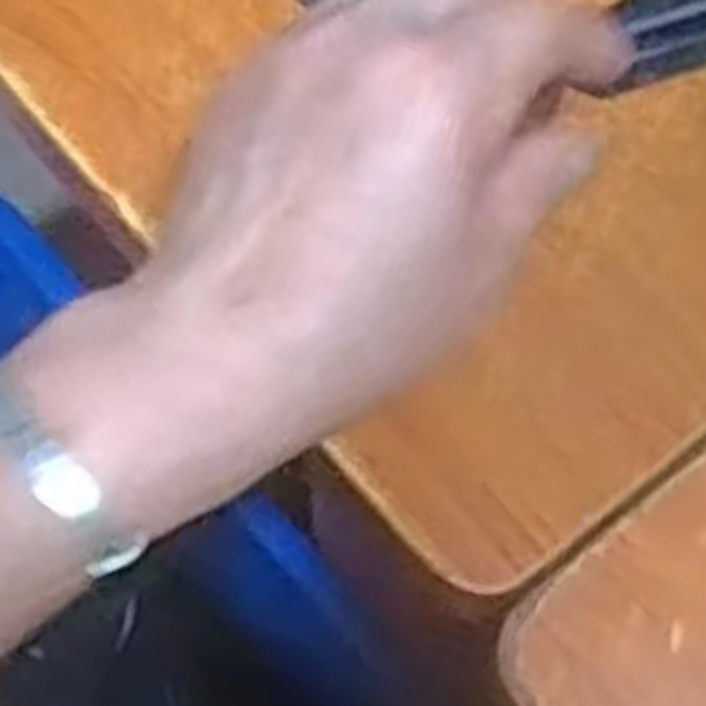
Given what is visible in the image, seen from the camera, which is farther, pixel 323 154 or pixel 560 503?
pixel 560 503

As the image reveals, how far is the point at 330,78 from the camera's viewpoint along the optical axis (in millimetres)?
345

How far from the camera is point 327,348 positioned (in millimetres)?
340

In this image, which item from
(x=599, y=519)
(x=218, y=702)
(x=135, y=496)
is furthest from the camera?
(x=218, y=702)

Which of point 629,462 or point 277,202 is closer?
point 277,202

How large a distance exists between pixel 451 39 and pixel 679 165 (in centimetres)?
12.8

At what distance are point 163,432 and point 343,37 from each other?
0.10 meters

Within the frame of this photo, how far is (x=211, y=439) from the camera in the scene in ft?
1.09

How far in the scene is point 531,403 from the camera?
41.7 centimetres

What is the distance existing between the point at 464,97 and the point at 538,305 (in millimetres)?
100

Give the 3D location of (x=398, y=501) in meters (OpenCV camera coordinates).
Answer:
(0.012, 0.038, 0.405)

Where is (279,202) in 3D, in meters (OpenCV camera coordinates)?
(-0.016, -0.032, 0.342)

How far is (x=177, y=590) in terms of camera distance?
2.918 ft

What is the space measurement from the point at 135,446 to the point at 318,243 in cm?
5.8

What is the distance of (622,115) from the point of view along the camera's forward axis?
1.498 ft

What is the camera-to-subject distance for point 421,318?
35.0 cm

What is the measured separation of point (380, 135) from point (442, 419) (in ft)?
0.33

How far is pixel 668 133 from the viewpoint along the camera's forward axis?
1.490ft

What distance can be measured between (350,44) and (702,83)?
151mm

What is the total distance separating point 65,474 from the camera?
324mm

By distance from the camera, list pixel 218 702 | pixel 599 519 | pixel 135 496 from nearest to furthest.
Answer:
pixel 135 496
pixel 599 519
pixel 218 702

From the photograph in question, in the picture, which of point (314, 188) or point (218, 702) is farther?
point (218, 702)

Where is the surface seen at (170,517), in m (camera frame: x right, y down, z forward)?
(-0.038, 0.034, 0.332)
